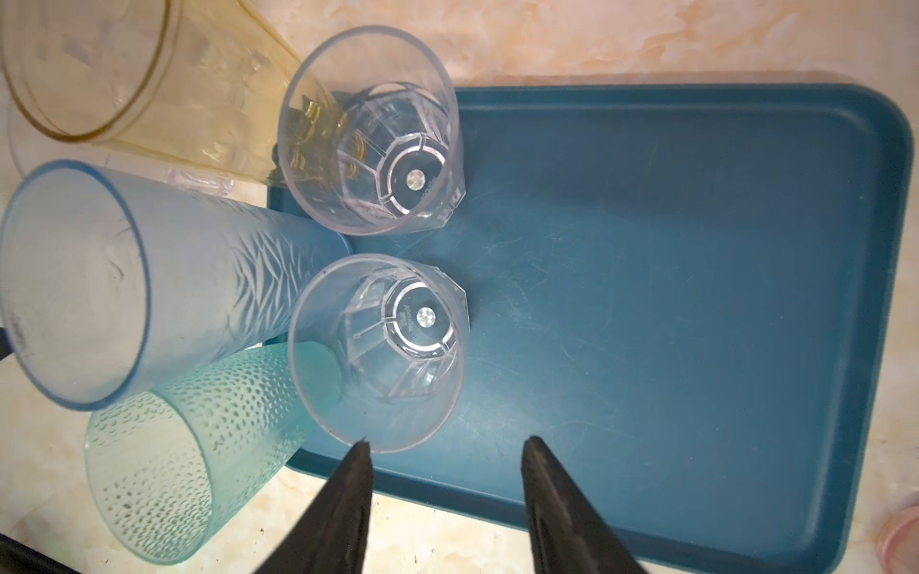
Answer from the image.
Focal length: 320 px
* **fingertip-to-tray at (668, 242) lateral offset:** Right: 5.4 inches
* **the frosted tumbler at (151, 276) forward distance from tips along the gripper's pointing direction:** 1.2 inches
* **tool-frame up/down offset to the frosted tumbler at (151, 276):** Up: 1.6 inches
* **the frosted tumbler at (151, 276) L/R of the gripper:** Left
